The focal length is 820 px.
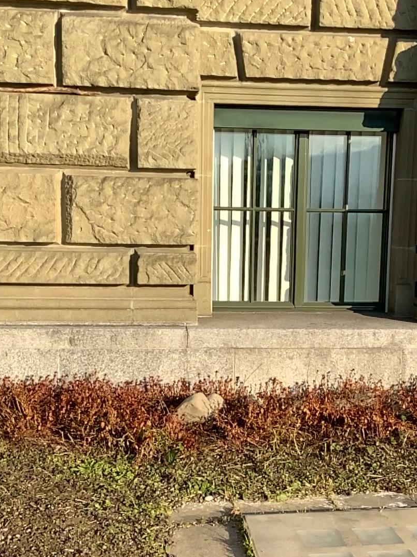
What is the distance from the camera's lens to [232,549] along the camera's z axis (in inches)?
135

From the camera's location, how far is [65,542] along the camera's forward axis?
3421mm

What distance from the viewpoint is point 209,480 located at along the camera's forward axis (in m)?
4.30

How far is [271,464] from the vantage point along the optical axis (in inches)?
176

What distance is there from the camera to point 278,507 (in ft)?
12.9

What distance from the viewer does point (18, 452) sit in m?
4.53
